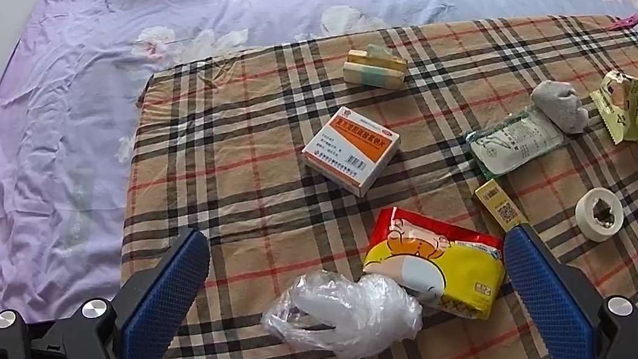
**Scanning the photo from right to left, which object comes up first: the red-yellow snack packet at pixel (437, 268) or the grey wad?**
The grey wad

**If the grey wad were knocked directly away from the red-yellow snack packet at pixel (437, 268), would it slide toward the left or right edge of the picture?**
Right

